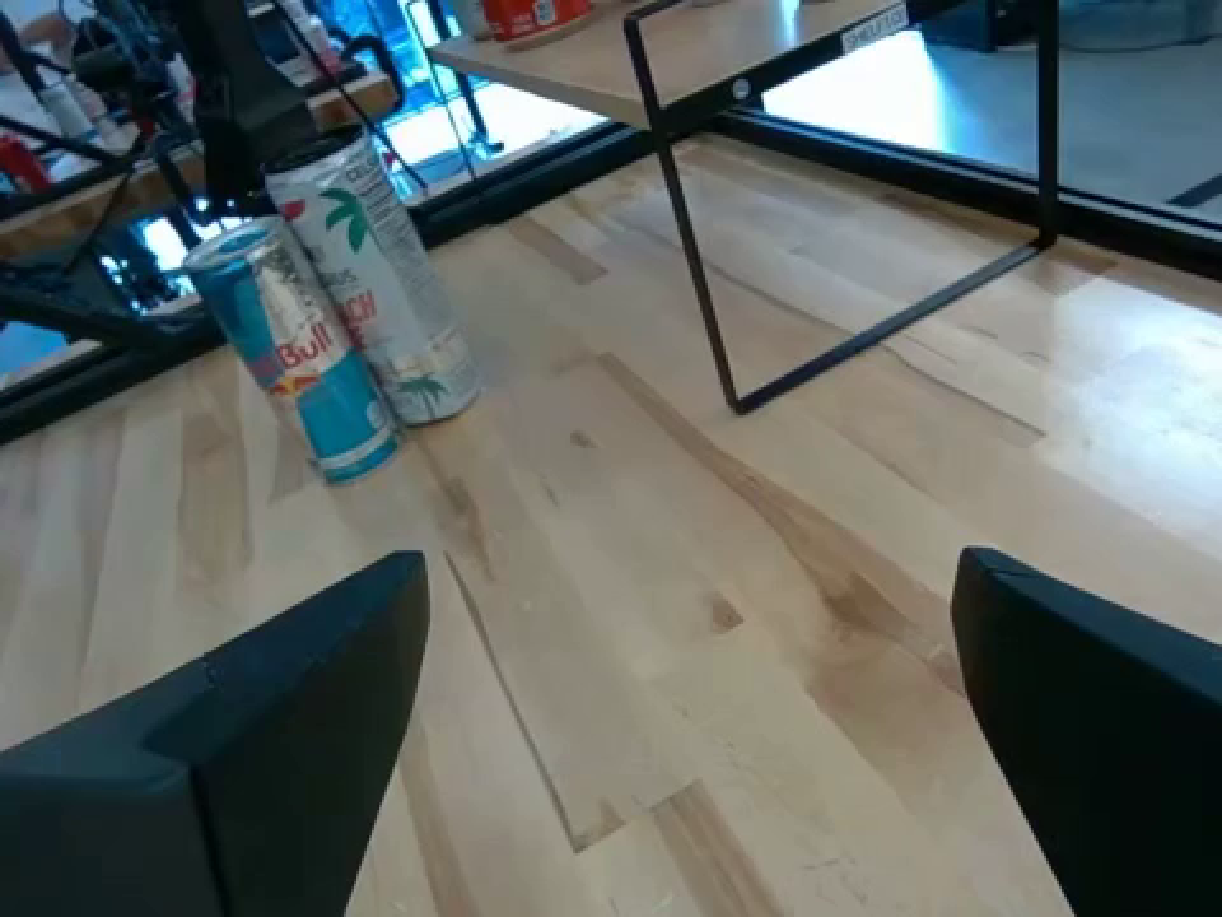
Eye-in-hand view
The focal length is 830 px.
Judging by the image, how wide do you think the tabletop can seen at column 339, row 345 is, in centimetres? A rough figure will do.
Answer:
5 centimetres
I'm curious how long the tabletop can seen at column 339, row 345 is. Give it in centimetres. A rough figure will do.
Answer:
I'd say 14 centimetres.
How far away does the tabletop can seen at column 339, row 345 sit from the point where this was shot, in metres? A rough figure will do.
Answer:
0.44 metres.
